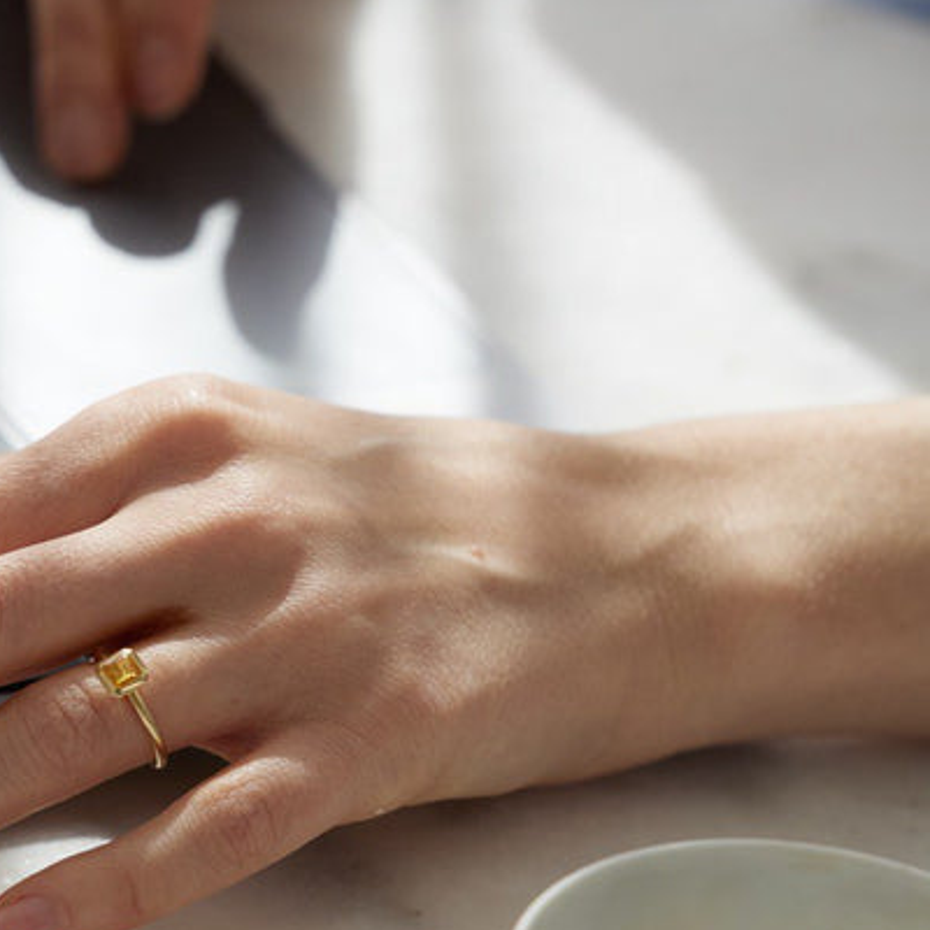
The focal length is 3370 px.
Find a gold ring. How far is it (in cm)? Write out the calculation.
Position in the image: (129, 689)
Edge pixels: (110, 654), (166, 763)
Apparent span = √((166 − 110)² + (763 − 654)²) = 123 px
Physical span ≈ 1.8 cm
Distance from the camera = focal length × physical span / apparent span = 3370 × 1.8 / 123 = 49.3 cm
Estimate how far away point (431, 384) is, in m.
0.605
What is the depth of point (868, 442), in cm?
55.3
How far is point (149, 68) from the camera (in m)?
0.698
